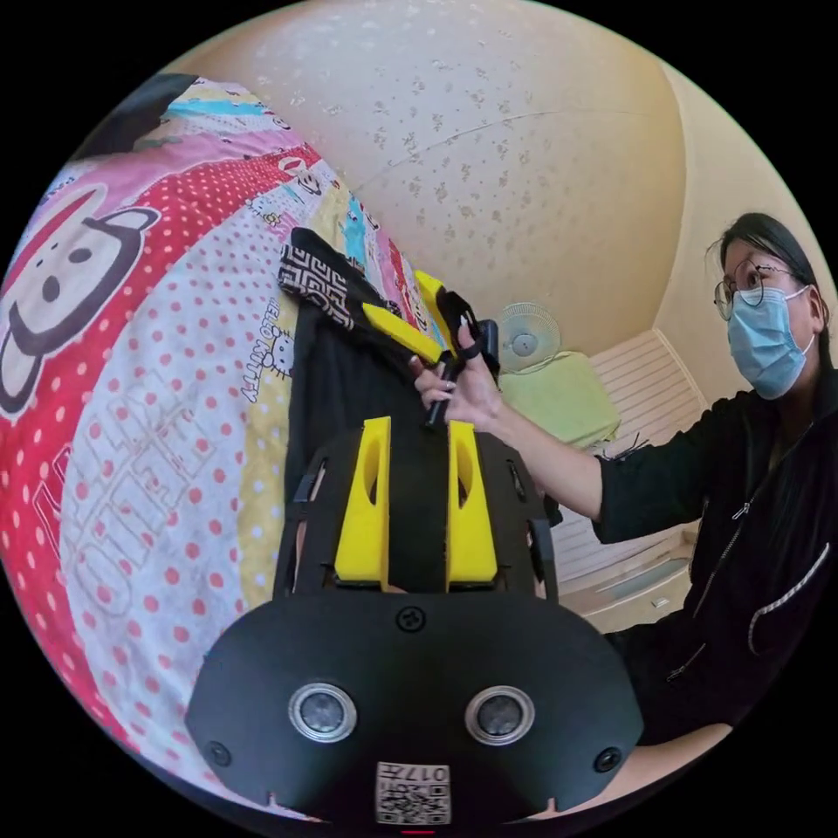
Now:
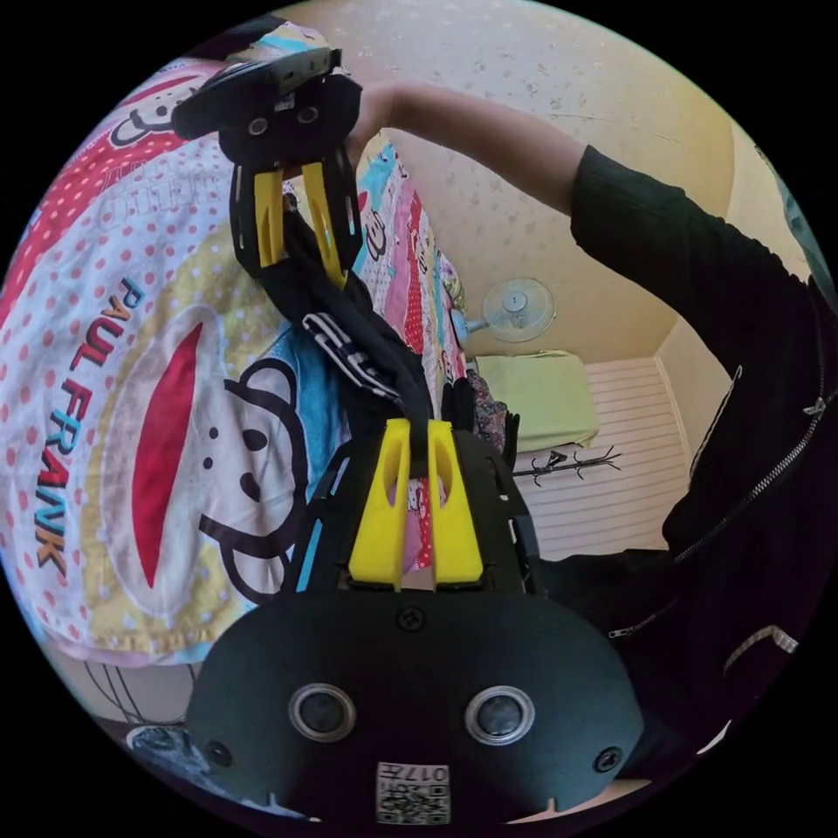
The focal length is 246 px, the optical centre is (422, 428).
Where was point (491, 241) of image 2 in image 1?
[475, 269]
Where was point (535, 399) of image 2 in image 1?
[553, 408]
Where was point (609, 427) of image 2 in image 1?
[628, 413]
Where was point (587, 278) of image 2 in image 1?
[574, 277]
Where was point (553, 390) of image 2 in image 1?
[568, 394]
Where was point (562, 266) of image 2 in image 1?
[548, 273]
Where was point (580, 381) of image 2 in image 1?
[590, 378]
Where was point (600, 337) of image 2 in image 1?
[598, 328]
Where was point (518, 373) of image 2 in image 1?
[529, 386]
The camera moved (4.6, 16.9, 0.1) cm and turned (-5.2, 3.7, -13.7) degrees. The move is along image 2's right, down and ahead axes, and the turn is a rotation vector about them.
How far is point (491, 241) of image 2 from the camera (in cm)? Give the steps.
In image 1: (475, 269)
Lens distortion: too large to triangulate
Estimated depth ~ 121.5 cm
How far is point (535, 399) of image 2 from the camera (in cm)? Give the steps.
In image 1: (553, 408)
Lens distortion: too large to triangulate
Estimated depth ~ 212.3 cm
